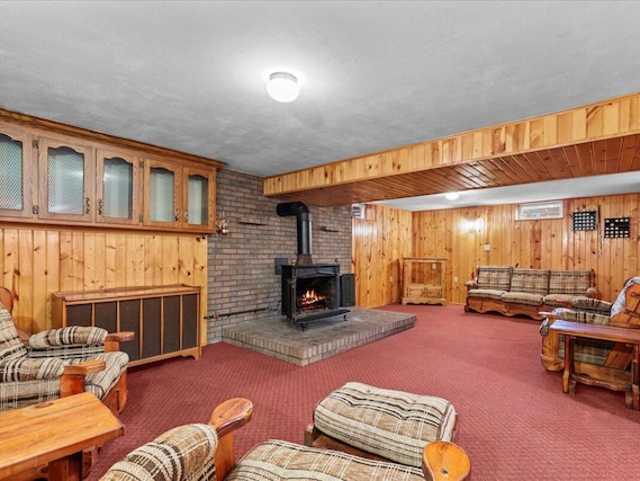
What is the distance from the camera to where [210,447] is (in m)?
1.07

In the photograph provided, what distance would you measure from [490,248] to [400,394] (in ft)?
21.3

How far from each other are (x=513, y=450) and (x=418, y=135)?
8.10 feet

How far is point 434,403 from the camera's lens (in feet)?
5.87

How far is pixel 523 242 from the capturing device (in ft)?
23.0

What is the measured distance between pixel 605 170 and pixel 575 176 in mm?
283

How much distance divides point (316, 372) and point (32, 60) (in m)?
3.13

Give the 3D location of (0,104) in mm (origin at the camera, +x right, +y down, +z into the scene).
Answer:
(-2346, -1002, 2625)

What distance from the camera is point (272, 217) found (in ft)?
16.7

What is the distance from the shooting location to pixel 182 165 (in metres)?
3.90

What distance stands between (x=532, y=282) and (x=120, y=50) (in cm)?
708

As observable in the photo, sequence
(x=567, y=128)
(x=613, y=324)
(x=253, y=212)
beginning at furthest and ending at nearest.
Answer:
(x=253, y=212) > (x=613, y=324) > (x=567, y=128)

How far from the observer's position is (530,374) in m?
3.26

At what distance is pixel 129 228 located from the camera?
3.53 m

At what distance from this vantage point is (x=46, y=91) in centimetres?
240

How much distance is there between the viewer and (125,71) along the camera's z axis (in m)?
2.10

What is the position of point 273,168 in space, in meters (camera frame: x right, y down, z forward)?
(-0.58, -0.91, 4.36)

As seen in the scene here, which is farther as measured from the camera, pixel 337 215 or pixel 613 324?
pixel 337 215

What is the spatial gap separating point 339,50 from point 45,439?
2.07 metres

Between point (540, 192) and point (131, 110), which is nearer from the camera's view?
point (131, 110)

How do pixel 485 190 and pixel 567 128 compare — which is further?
pixel 485 190

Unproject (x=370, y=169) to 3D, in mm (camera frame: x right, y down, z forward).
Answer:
(550, -761, 3645)

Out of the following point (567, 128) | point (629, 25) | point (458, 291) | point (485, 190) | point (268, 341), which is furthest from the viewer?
point (458, 291)
